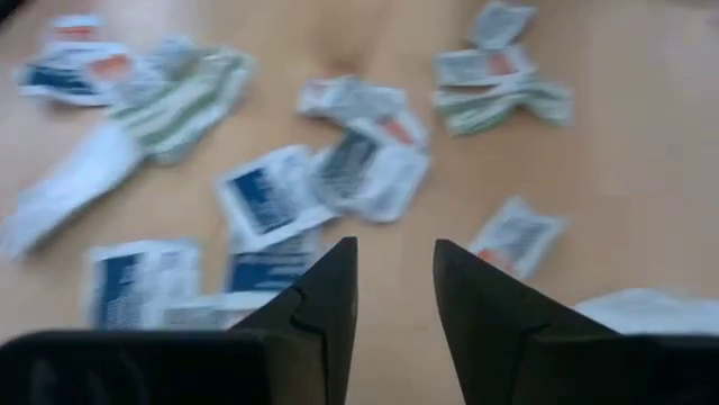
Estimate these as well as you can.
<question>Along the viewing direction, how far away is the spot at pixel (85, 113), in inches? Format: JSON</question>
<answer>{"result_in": 8.0}</answer>
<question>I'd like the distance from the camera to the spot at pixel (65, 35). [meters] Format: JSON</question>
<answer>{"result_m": 0.227}</answer>
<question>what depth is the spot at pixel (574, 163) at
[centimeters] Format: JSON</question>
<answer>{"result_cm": 20.1}</answer>
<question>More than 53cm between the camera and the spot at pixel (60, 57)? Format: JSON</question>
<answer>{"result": false}</answer>
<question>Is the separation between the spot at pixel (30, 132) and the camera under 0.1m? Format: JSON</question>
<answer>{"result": false}</answer>
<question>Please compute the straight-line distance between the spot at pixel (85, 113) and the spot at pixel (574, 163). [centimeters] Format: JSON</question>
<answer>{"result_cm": 27.4}</answer>
